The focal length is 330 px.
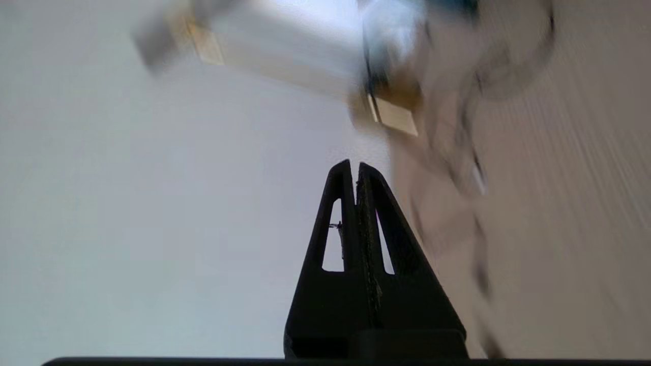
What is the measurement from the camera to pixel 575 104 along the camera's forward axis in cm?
35.5

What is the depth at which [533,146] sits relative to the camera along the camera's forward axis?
391 mm

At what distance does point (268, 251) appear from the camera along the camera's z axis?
1.688 ft

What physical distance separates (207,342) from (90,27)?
0.525m

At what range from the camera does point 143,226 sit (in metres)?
0.459

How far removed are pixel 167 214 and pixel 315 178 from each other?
9.76 inches

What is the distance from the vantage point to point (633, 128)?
11.85 inches

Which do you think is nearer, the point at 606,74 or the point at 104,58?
the point at 606,74

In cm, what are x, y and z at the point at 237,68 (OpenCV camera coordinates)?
(-16.2, -22.3, 62.0)

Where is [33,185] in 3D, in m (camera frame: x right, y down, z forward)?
(-0.376, -0.003, 0.427)

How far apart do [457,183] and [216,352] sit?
0.414m

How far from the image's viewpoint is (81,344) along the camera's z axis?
1.269 feet

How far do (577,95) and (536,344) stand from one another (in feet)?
0.879

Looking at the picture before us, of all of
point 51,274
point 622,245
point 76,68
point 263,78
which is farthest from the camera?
point 263,78

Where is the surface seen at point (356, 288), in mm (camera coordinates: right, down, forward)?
(8, 24, 78)

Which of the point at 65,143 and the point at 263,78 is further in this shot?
the point at 263,78

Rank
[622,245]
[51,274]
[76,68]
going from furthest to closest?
1. [76,68]
2. [51,274]
3. [622,245]

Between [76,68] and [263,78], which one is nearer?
[76,68]

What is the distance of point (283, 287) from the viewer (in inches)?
19.83

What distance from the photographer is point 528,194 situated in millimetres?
383

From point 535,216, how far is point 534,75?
0.585 feet

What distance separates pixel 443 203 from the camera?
0.511 metres

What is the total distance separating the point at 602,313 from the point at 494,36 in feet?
1.281
